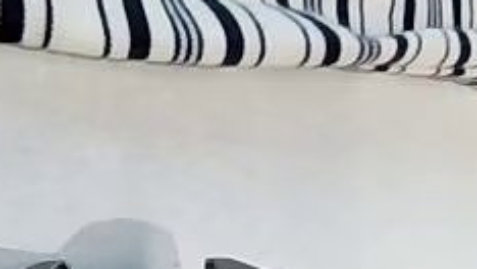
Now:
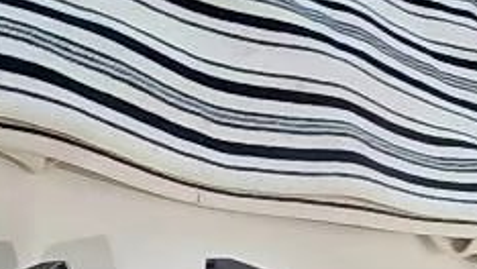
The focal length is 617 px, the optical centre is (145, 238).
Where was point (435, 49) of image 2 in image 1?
moved
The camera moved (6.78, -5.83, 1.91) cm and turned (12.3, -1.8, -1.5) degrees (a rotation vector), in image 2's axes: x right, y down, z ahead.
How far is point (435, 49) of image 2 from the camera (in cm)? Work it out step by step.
Same point in image 1: it moved, so can't triangulate
Depth ~ 20.9 cm
